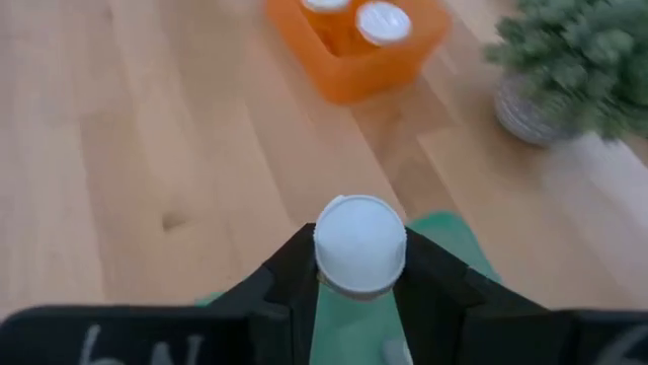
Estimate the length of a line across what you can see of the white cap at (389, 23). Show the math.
Physical size ~ 4.8 cm
Edges: (356, 23), (410, 23)
Apparent size = 410 - 356 = 54 px
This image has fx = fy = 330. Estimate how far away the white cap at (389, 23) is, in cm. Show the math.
Depth = focal length * physical size / apparent size = 330 * 4.8 / 54 = 29.3 cm
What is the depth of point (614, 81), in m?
0.23
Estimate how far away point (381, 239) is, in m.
0.09
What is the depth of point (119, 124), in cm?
29.6
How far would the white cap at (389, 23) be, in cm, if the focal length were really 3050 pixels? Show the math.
Depth = focal length * physical size / apparent size = 3050 * 4.8 / 54 = 271.1 cm
